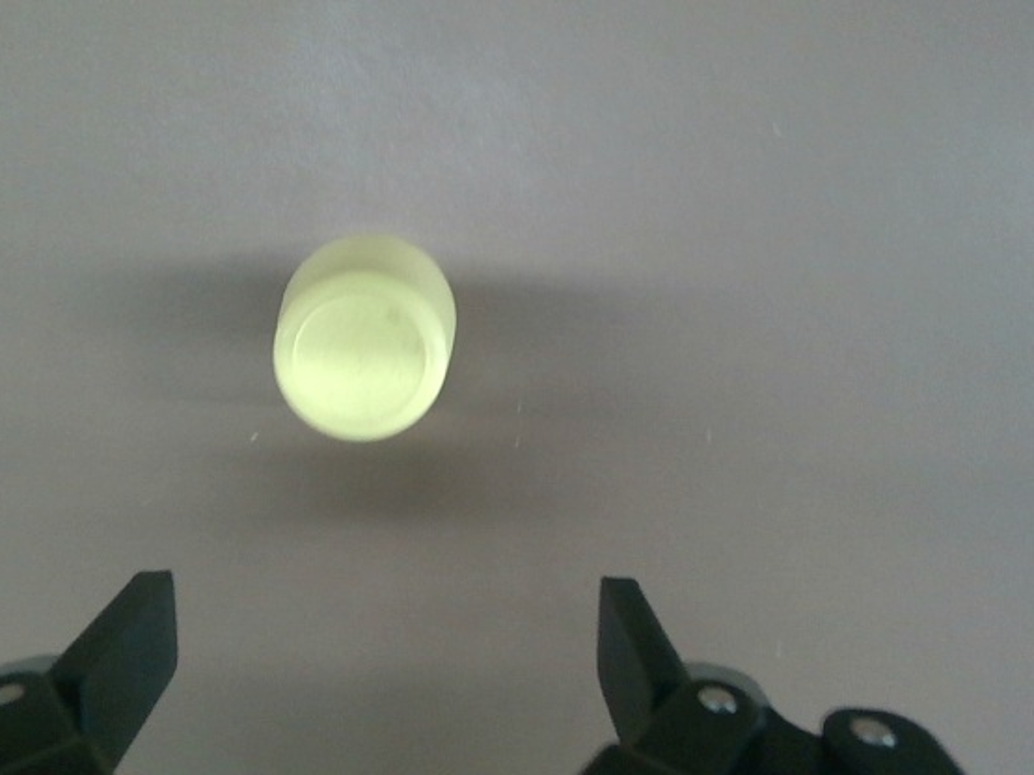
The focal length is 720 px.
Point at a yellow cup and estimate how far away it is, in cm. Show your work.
Location: (366, 328)
Edges: (280, 320), (450, 354)
Span in the image = √((450 - 280)² + (354 - 320)²) = 173 px
Physical span ≈ 5.6 cm
Distance = focal length · physical span / span in the image = 720 · 5.6 / 173 = 23.3 cm
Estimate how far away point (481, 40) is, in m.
0.297
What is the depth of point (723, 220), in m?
0.314
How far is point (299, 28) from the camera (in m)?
0.293
